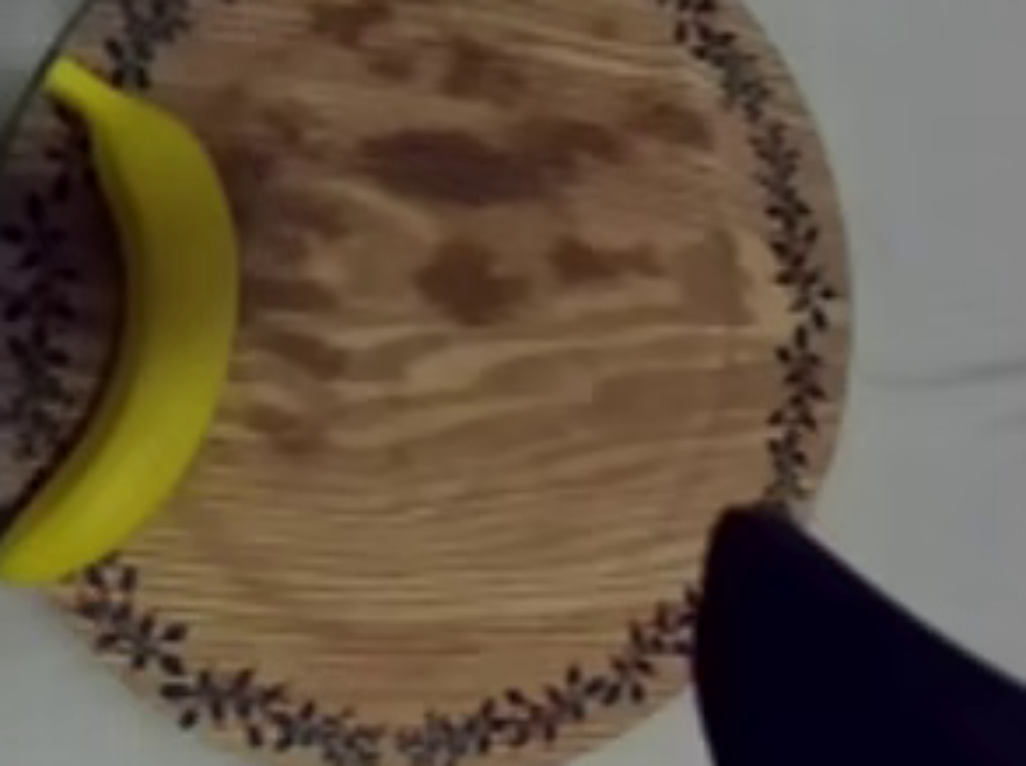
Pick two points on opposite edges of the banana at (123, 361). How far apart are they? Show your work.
True size ≈ 12.5 cm
Endpoints: (102, 553), (152, 105)
Apparent size = √((152 − 102)² + (553 − 105)²) = 451 px
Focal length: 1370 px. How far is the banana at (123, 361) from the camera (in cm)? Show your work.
Depth = focal length × true size ÷ apparent size = 1370 × 12.5 ÷ 451 = 38.0 cm
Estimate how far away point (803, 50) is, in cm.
47.8
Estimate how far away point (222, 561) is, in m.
0.405
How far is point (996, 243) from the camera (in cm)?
51.0
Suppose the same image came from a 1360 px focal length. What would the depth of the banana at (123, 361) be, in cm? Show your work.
Depth = focal length × true size ÷ apparent size = 1360 × 12.5 ÷ 451 = 37.7 cm
